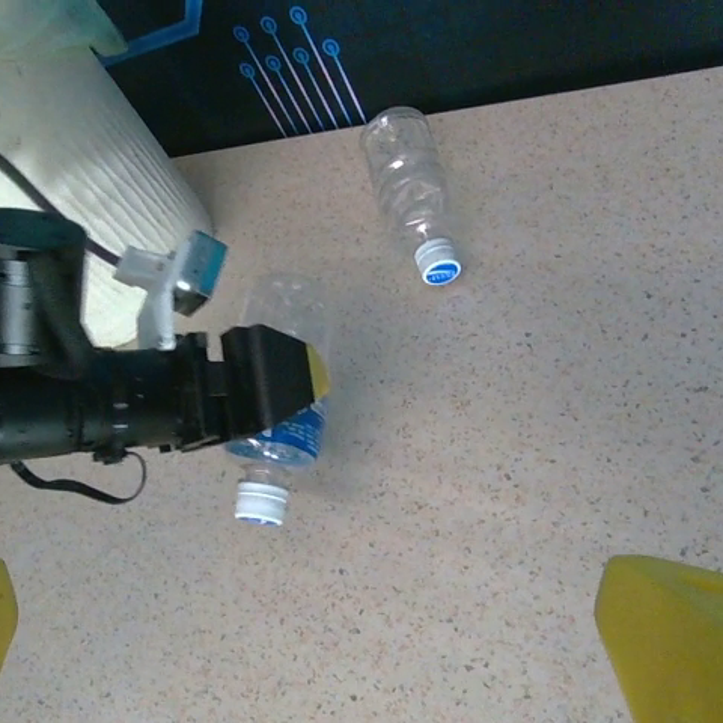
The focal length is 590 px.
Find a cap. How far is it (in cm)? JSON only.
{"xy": [259, 505], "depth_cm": 35.5}
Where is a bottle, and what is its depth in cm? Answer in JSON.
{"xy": [407, 173], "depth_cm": 46.6}
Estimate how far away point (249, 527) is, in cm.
44.1
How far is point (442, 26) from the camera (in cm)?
52.2
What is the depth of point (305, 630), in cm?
37.9
